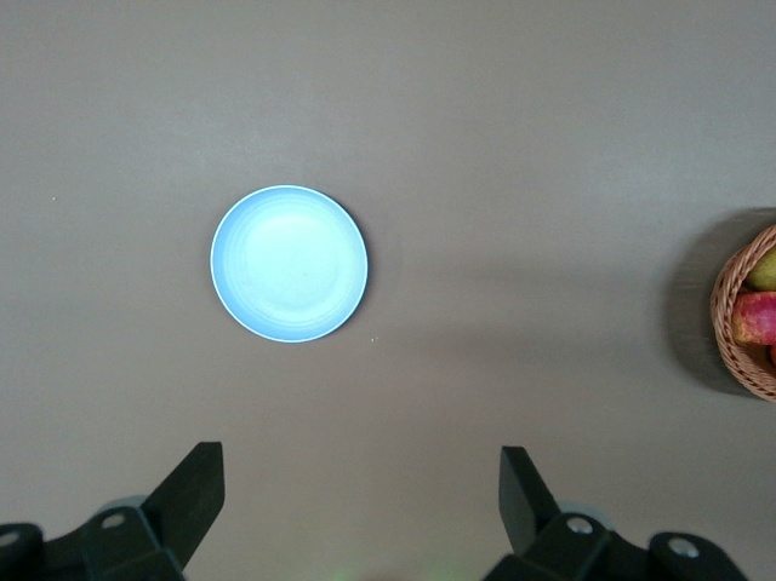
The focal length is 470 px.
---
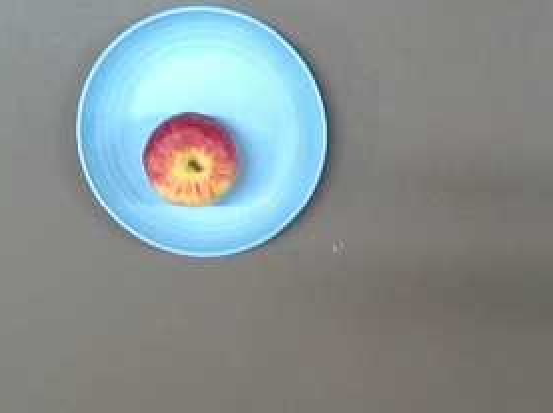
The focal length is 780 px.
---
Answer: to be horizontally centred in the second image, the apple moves right.
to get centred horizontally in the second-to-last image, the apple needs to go left.
